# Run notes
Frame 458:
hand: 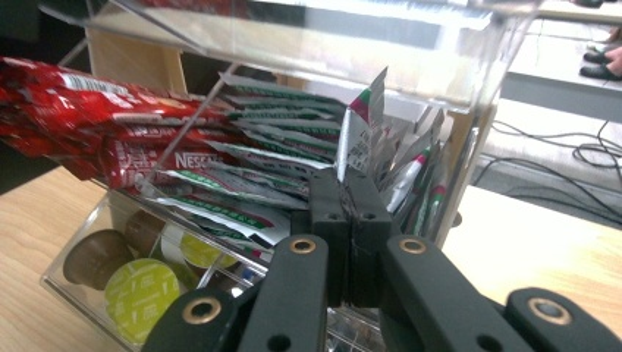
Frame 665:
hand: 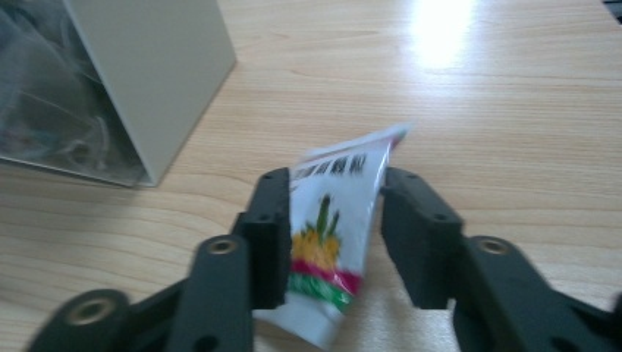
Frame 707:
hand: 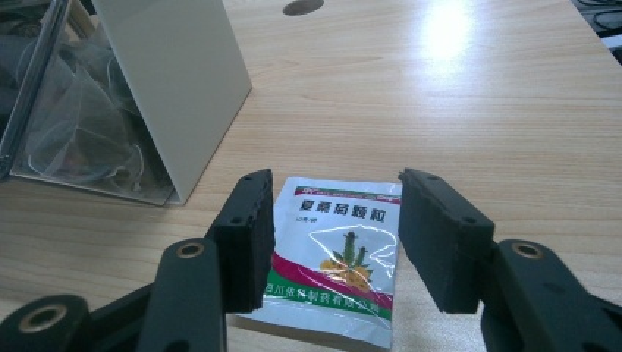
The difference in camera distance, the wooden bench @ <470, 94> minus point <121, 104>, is 5 cm.
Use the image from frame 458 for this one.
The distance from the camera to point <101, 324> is 22 cm.
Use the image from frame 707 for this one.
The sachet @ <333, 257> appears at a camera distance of 15 cm.
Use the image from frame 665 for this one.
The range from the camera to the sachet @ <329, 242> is 9 cm.
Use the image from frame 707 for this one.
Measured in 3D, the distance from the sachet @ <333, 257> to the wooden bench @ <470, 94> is 15 cm.
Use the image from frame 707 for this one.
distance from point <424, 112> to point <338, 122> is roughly 6 cm
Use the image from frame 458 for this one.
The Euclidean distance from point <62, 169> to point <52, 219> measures 12 cm.
